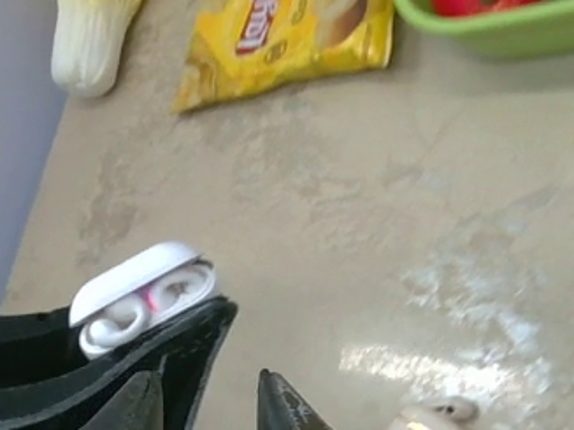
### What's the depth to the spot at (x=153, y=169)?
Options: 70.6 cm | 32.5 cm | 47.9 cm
70.6 cm

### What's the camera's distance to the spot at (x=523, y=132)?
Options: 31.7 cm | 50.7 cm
50.7 cm

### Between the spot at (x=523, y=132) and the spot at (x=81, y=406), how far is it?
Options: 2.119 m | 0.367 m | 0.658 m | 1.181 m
0.367 m

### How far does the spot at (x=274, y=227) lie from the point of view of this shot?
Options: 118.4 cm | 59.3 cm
59.3 cm

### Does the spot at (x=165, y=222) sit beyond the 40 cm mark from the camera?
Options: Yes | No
Yes

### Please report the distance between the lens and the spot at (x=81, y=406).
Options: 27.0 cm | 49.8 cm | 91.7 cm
27.0 cm

